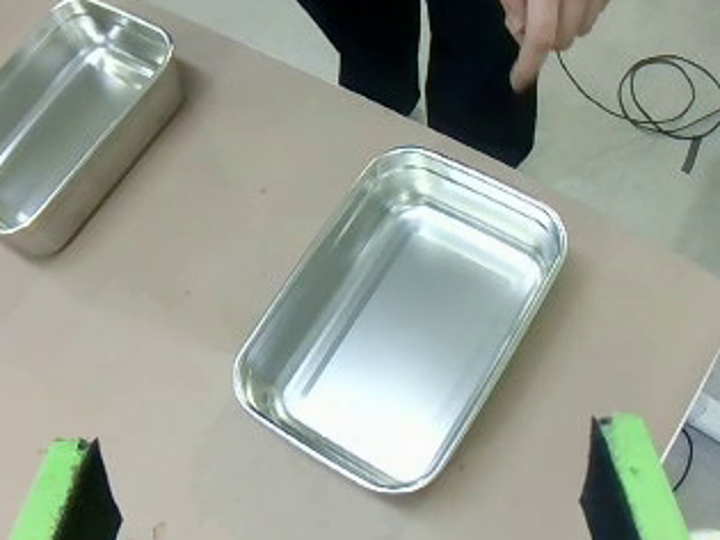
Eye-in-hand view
Prompt: What depth does the camera see pixel [339, 104] at? Measure in cm.
Response: 56.8 centimetres

Prompt: What depth does the camera see pixel [138, 342] at? Measure in cm.
Response: 51.3 centimetres

Prompt: What depth does the camera see pixel [339, 261] at? Measure in cm.
Response: 48.8 centimetres

Prompt: What depth does the camera see pixel [289, 470] at? Measure in cm.
Response: 46.8 centimetres

Prompt: What depth does the camera see pixel [60, 296] at? Measure in cm.
Response: 53.5 centimetres

Prompt: What depth does the camera see pixel [675, 140] at? Measure in cm.
Response: 154.8 centimetres

Prompt: Kindly provide the distance between pixel [339, 261] and pixel [60, 296]. Measure in cm.
Response: 19.8 centimetres

Prompt: depth from camera for pixel [257, 69]
Measure in cm.
Response: 59.2 centimetres

